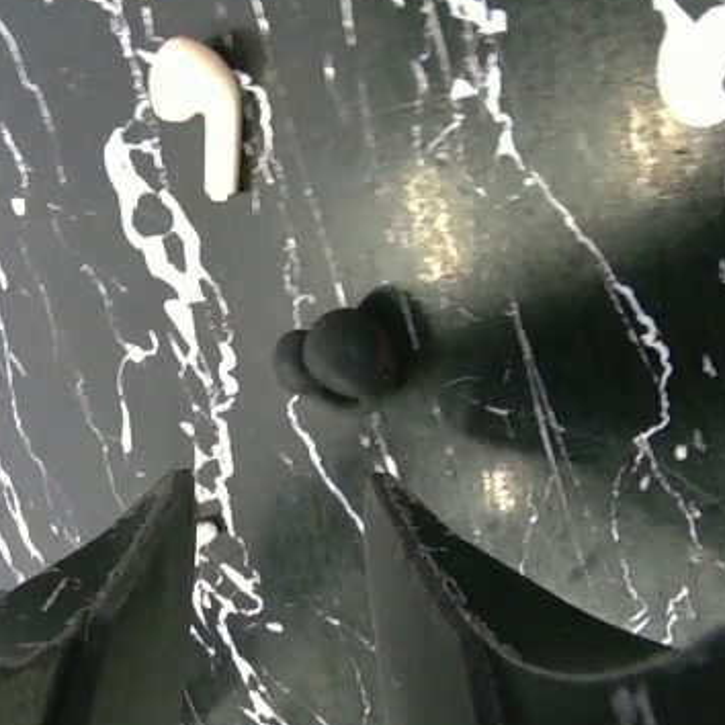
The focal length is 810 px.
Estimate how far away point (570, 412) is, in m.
0.135
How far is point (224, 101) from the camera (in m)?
0.154
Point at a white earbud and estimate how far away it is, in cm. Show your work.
Pixel: (191, 82)
Edges: (164, 43), (239, 165)
Size in pixels = √((239 − 164)² + (165 − 43)²) = 143 px
Actual size ≈ 2.7 cm
Distance from the camera = focal length × actual size / size in pixels = 810 × 2.7 / 143 = 15.3 cm
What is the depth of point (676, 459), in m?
0.125
